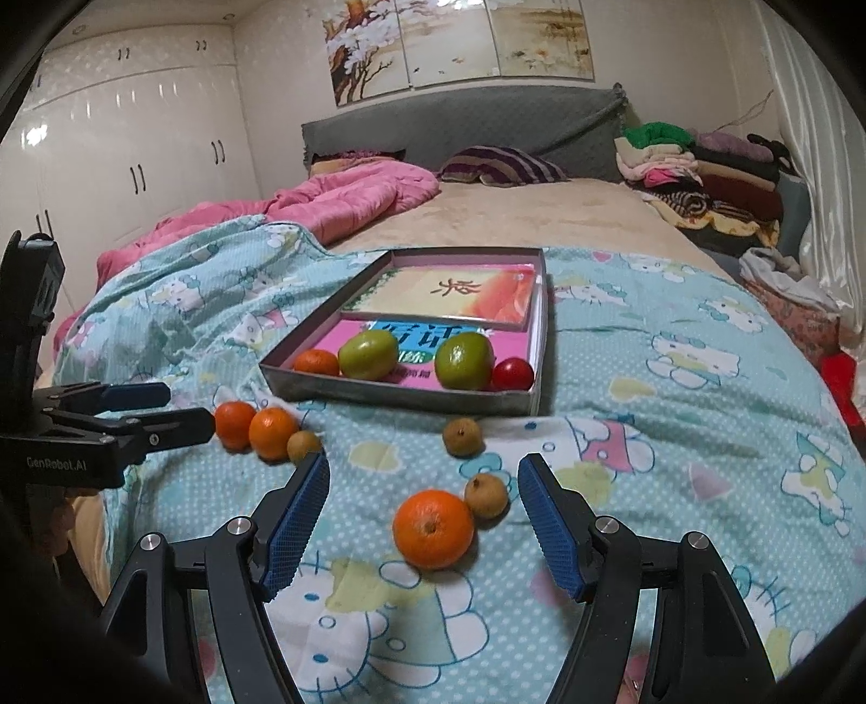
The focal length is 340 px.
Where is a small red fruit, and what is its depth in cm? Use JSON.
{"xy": [513, 373], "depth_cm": 21.8}
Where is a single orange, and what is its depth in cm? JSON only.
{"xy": [433, 528], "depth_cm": 14.4}
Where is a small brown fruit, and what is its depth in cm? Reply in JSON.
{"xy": [486, 494], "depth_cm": 15.8}
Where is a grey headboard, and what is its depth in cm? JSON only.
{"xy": [460, 122], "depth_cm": 160.1}
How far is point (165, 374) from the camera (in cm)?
35.0
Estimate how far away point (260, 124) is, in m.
2.040
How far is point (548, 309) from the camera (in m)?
0.335
